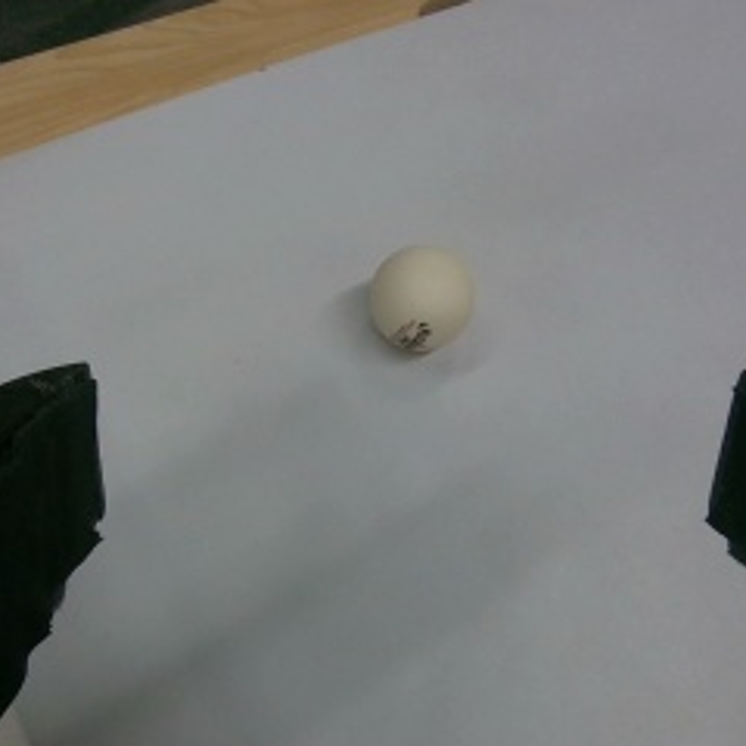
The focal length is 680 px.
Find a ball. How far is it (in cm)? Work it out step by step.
Pixel: (424, 303)
Edges: (368, 299), (474, 299)
Apparent size = 474 - 368 = 106 px
Actual size ~ 3.9 cm
Distance from the camera = focal length * actual size / apparent size = 680 * 3.9 / 106 = 25.0 cm
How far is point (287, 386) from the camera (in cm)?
25.9
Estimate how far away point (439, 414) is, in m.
0.258
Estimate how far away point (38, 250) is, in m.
0.283
